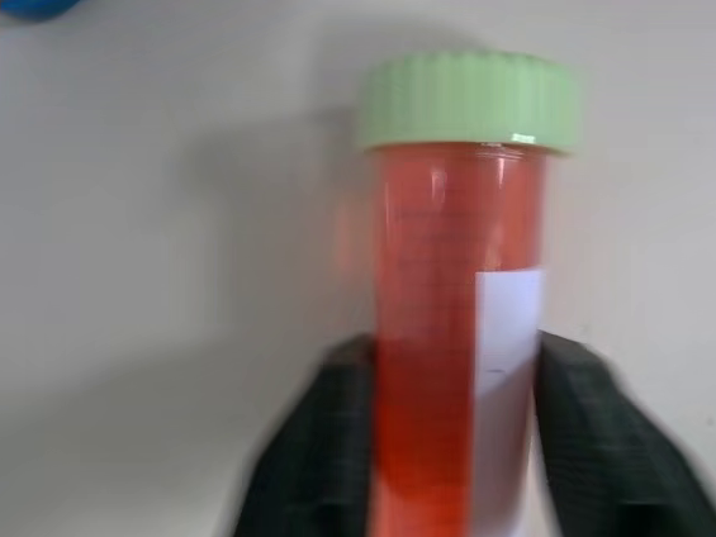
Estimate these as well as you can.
Planning a pinch grasp on the light green screw cap: how wide is it, in millimetres? Leave out the unit. -> 13
